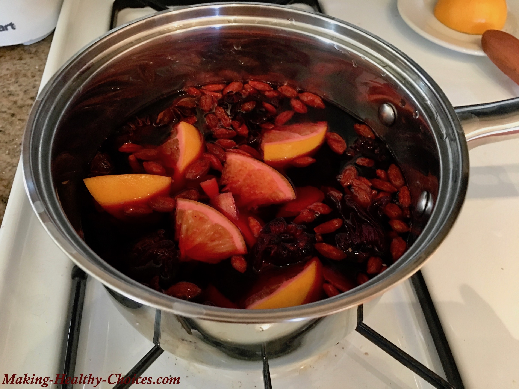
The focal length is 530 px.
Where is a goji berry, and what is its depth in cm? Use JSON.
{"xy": [183, 290], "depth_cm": 28.2}
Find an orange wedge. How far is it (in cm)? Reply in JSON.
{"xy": [126, 190], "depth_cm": 31.6}
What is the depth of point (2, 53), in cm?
41.4
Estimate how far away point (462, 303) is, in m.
0.315
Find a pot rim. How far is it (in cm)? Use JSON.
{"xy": [223, 314], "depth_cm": 21.1}
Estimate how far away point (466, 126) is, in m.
0.278
